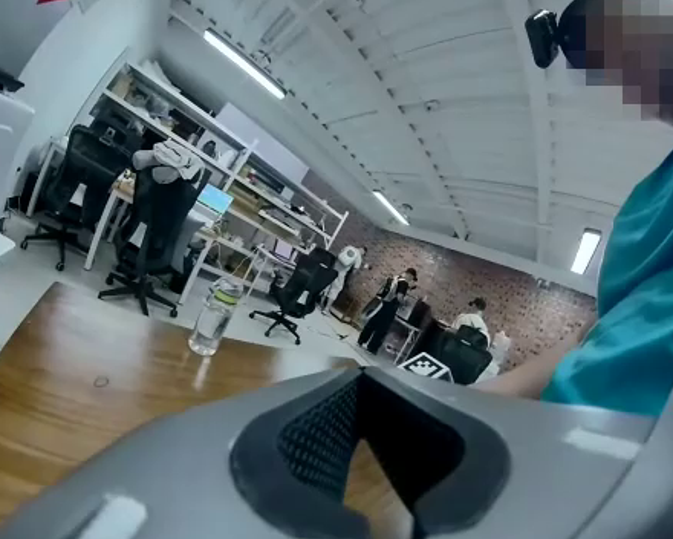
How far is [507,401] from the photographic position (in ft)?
0.205

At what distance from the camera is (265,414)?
67 mm

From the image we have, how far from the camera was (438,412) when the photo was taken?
0.065 metres

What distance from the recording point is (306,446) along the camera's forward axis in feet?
0.232

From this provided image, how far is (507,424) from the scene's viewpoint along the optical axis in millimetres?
52

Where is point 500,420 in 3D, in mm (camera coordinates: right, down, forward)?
(50, 48, 55)

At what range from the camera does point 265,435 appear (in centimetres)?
6.0

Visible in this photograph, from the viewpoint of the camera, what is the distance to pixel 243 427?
0.197 ft

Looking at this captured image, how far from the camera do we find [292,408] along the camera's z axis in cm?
7.2

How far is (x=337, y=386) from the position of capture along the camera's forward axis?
9.0 centimetres

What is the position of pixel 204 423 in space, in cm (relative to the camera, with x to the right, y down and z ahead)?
(-4.2, 4.8, 6.0)

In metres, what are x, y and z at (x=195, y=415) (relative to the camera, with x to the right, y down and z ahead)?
(-0.047, 0.047, 0.063)
